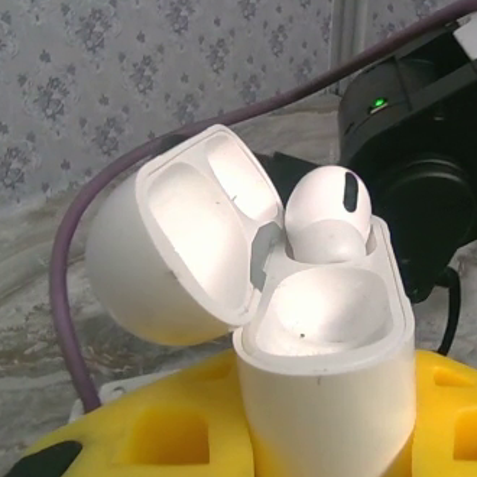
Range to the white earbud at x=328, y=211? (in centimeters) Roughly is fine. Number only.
9
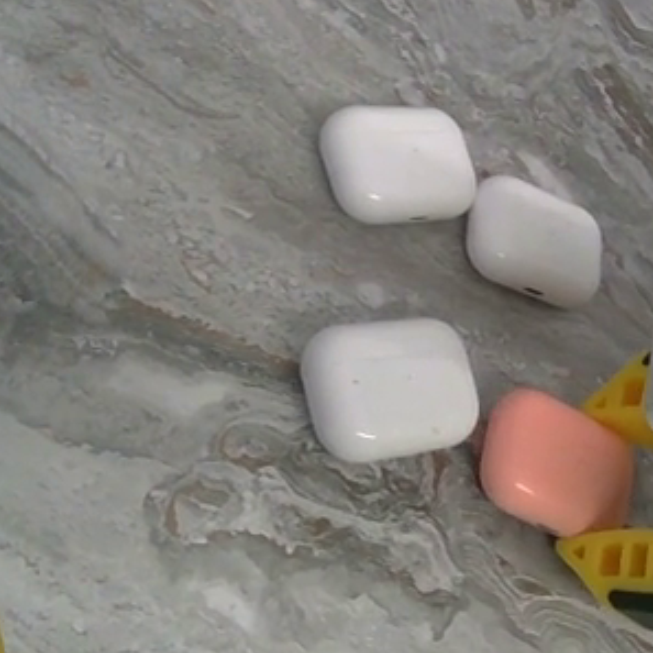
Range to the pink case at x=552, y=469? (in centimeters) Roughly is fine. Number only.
29
